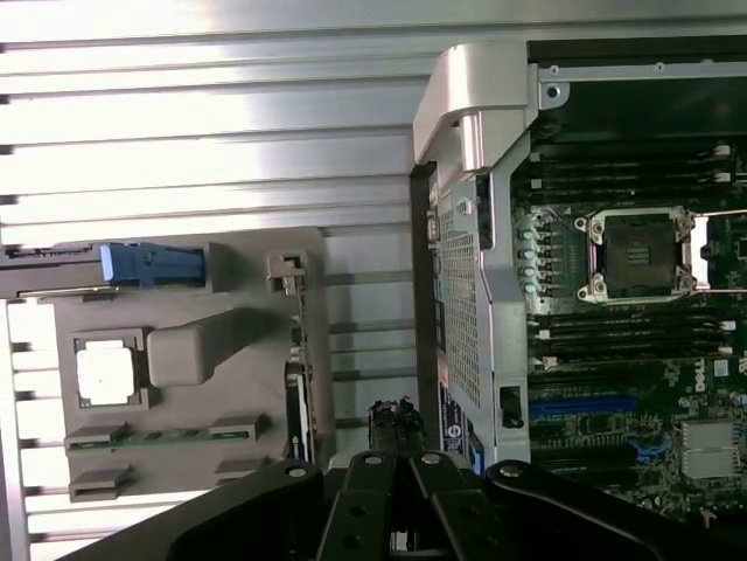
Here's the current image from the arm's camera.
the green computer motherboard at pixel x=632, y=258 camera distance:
0.362 m
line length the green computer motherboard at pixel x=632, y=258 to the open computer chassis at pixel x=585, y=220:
0.049 m
